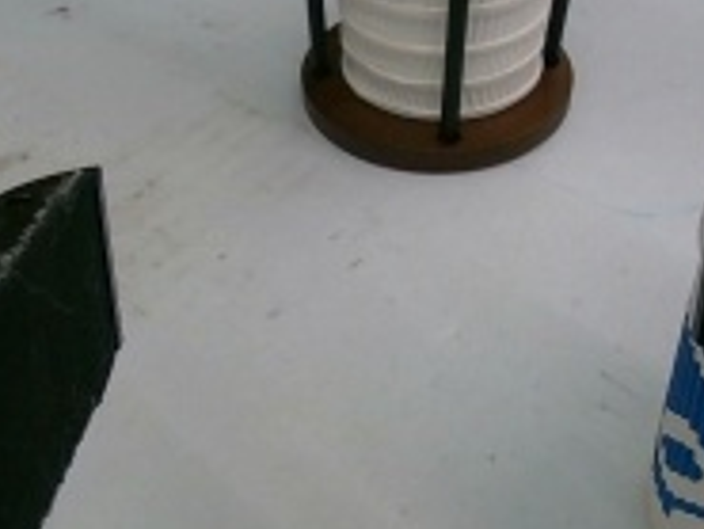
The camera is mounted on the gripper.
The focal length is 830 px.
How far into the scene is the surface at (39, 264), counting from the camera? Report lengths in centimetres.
8.7 centimetres
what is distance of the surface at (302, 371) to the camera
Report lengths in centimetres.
24.0 centimetres
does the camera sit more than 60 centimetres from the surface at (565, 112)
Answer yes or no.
no
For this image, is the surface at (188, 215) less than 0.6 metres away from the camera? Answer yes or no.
yes
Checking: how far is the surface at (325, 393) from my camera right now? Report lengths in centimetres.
23.4 centimetres
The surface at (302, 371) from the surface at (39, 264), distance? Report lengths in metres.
0.157 metres
